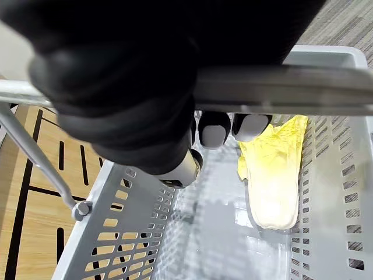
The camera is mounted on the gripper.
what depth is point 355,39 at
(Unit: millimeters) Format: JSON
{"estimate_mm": 641}

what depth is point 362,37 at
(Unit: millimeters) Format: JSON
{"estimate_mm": 630}

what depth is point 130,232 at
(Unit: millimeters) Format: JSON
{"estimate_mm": 239}

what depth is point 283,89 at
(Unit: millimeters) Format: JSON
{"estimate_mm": 61}

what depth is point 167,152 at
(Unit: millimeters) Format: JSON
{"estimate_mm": 71}

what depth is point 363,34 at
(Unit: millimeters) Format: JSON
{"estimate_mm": 635}

